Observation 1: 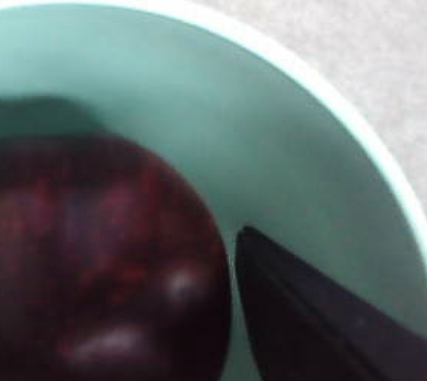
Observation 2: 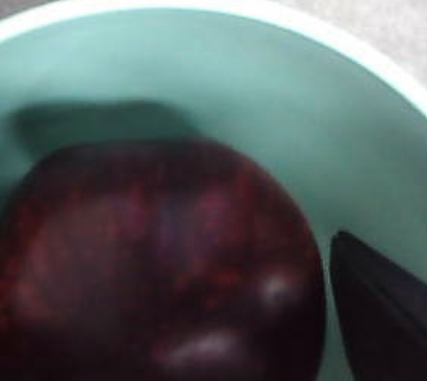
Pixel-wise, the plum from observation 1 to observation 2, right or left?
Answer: right
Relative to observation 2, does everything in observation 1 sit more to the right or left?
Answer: left
